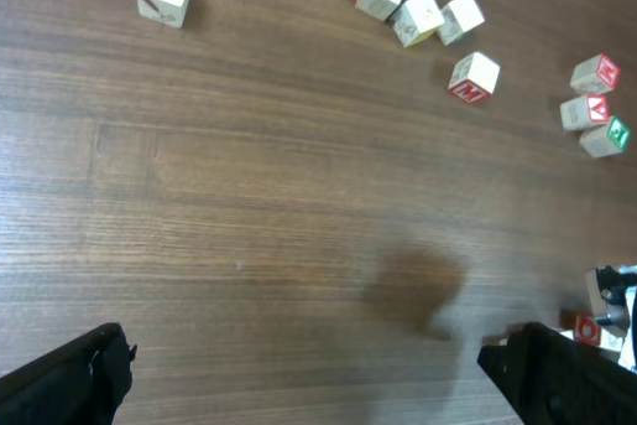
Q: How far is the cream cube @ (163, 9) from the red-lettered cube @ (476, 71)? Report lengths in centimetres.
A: 26.5 cm.
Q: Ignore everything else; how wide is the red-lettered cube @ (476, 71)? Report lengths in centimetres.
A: 4.1 cm.
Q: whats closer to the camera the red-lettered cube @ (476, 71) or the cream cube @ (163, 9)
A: The cream cube.
